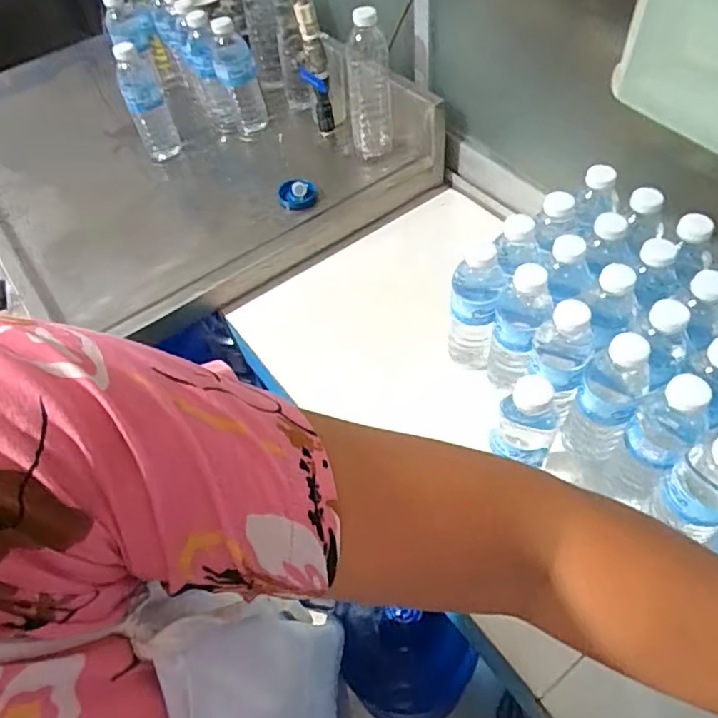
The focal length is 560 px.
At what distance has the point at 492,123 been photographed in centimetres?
100.4

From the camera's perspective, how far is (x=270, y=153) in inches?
39.27

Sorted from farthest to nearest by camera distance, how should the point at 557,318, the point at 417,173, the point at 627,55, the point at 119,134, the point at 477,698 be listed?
the point at 119,134 → the point at 477,698 → the point at 417,173 → the point at 627,55 → the point at 557,318

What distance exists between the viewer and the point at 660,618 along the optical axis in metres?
0.25

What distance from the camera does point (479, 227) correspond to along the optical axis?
0.92m

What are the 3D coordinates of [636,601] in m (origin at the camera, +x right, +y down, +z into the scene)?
(0.124, 0.108, 0.251)

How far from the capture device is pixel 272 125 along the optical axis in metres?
1.07

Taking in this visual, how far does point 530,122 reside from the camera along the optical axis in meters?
1.02

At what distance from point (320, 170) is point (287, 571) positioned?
0.86 m

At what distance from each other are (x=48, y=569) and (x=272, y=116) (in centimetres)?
103.3

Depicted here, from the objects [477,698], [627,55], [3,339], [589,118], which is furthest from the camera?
[477,698]

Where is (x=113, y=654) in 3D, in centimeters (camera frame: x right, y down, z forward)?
(-8.8, 10.6, 20.3)

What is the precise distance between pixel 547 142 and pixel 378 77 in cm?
36.1

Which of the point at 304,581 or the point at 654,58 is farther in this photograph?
the point at 654,58

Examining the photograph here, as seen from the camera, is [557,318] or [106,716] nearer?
[106,716]

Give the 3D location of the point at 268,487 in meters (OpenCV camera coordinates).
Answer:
(-0.032, 0.046, 0.203)

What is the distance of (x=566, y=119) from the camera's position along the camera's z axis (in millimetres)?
1018

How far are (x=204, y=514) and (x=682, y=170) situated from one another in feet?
2.15

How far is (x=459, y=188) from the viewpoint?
2.992ft

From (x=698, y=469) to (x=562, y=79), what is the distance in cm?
74.6

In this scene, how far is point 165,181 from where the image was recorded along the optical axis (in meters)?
0.95

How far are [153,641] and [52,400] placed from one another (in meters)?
0.10

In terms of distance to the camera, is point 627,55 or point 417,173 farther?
point 417,173
